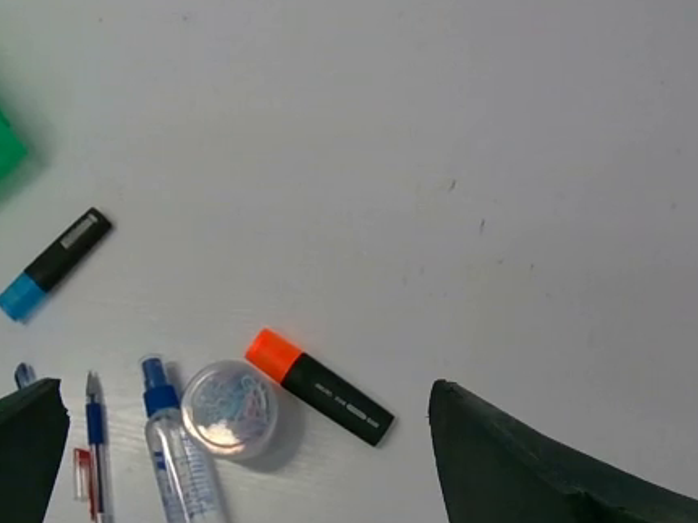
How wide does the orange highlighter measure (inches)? 1.0 inches
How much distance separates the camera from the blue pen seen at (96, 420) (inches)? 17.6 inches
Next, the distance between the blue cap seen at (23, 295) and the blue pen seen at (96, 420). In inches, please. 4.5 inches
